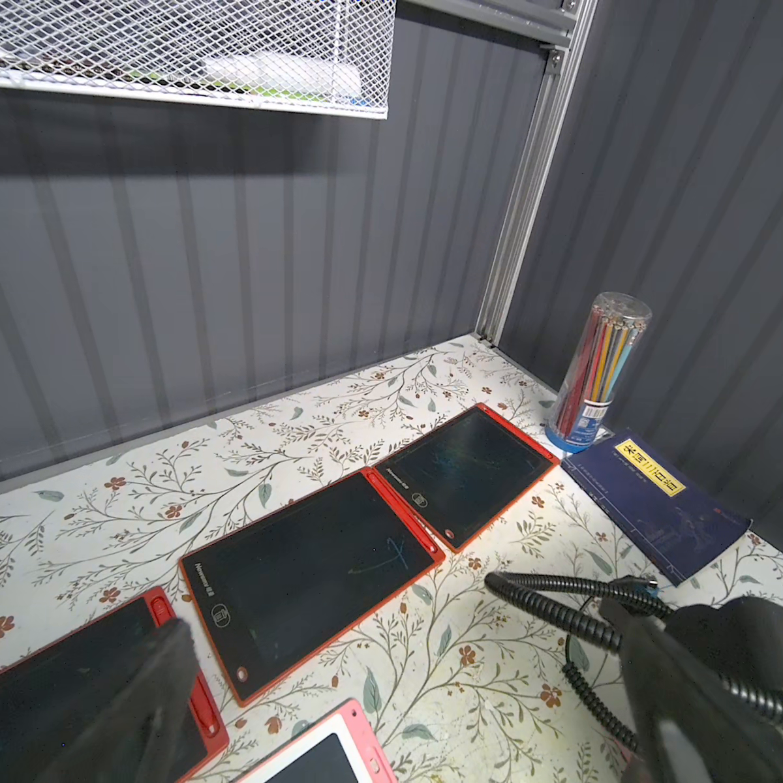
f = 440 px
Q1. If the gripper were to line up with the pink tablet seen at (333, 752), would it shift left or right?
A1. left

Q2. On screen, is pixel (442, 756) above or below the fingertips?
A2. below

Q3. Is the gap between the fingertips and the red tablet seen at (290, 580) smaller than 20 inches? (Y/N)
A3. Y

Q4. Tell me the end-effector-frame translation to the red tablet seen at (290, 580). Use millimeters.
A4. 107 millimeters left, 245 millimeters down, 229 millimeters forward

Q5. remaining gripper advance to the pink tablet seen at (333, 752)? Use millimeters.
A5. 112 millimeters

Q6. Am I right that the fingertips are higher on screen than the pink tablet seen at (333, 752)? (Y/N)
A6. Y

